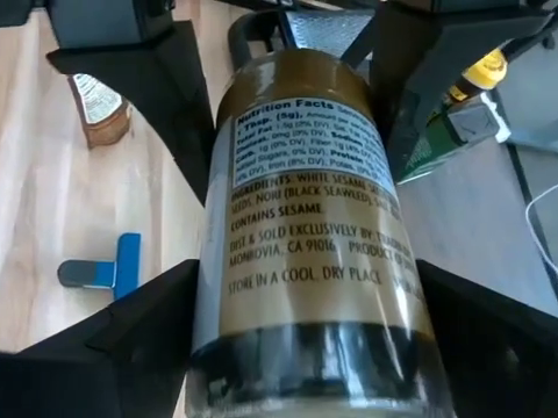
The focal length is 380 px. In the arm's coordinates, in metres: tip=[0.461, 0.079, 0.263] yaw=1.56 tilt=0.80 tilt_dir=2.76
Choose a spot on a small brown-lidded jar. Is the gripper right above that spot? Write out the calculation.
Small brown-lidded jar: at (99, 110)
Where the gripper would land: (308, 274)
Error right in the image: about -0.096 m
Error up in the image: about 0.184 m
Image right, in the arm's axes = (cos(yaw), sin(yaw)) = (cos(1.56), sin(1.56)) = (0.011, 1.000)
Image up, in the arm's axes = (-sin(yaw), cos(yaw)) = (-1.000, 0.011)
Move = error right * image right + error up * image up = -0.096 * (0.011, 1.000) + 0.184 * (-1.000, 0.011) = (-0.185, -0.094) m
Goal = tip + move = (0.461, 0.079) + (-0.185, -0.094) = (0.276, -0.015) m
Distance to move = sqrt((-0.185)^2 + (-0.094)^2) = 0.208 m
Lined up (within 0.02 m)? 0.208 >= 0.02, so no
